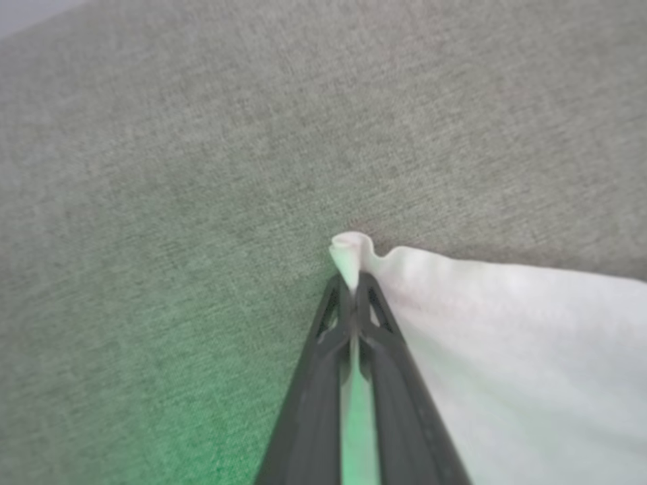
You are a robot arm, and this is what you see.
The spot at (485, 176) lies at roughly 10.7cm from the camera.
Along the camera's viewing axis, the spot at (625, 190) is 10.6cm out.
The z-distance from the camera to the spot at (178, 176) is 10.9cm.
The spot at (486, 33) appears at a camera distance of 10.6cm.
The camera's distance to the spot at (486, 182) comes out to 10.7cm.
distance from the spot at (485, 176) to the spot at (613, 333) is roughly 6.3cm
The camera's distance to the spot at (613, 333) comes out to 9.2cm.
